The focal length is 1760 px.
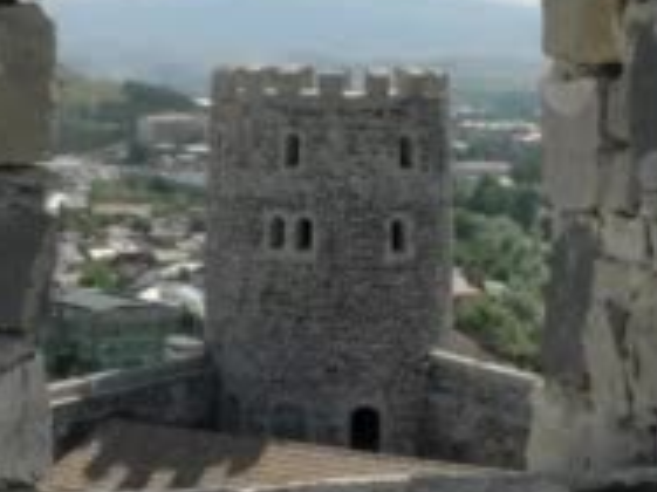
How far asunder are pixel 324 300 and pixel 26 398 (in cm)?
2641

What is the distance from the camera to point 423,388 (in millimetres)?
29236

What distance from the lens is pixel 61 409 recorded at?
2340 centimetres

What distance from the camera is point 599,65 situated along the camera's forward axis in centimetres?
354

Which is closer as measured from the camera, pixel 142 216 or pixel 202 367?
pixel 202 367

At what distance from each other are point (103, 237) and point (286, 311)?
4044 cm

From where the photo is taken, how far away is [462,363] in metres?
28.7

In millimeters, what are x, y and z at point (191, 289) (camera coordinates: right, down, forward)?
(-3938, 1270, 50758)

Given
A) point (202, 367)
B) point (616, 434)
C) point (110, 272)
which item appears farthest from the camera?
point (110, 272)

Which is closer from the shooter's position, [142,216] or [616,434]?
[616,434]

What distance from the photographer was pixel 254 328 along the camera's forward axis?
97.7ft

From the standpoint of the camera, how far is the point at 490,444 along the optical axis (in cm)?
2739

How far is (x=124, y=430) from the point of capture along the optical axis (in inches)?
854

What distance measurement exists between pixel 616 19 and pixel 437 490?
102 cm

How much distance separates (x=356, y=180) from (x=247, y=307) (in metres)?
2.92

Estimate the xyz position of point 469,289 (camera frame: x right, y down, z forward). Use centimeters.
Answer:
(384, 120, 4797)

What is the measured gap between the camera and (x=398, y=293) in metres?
29.2

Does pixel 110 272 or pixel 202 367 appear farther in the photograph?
pixel 110 272

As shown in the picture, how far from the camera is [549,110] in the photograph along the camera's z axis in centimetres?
375

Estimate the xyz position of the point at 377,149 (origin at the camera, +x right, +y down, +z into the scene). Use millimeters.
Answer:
(811, -1583, 28889)

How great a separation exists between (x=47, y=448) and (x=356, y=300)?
26397 millimetres

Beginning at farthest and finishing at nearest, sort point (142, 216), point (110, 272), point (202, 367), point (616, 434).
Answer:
point (142, 216) → point (110, 272) → point (202, 367) → point (616, 434)

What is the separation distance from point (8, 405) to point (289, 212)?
26.3m
